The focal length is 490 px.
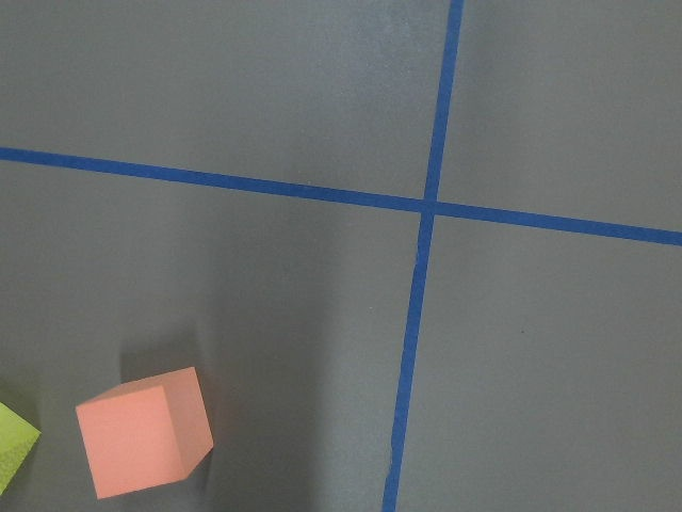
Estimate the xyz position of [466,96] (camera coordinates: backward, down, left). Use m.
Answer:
(-0.375, -0.120, -0.095)

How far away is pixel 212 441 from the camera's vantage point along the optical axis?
37.1cm

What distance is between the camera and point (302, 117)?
1.247 feet

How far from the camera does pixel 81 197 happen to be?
387 mm

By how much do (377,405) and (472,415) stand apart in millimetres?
71

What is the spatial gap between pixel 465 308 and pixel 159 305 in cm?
23.5

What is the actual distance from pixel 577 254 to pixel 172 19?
1.187ft

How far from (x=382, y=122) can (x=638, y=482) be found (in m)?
0.330

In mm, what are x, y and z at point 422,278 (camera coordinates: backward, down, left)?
(-373, 19, -62)

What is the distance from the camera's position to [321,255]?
0.377 m

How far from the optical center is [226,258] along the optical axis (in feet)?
1.247

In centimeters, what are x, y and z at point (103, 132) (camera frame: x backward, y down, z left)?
(-38.7, -9.6, 18.7)

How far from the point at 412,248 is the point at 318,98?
0.136 meters

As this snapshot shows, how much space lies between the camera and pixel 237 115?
1.256 ft

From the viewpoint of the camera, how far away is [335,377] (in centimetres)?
37.4

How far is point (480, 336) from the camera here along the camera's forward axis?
1.213 feet

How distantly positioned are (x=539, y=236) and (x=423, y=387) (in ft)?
0.471

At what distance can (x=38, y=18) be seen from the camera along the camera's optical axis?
1.288 feet
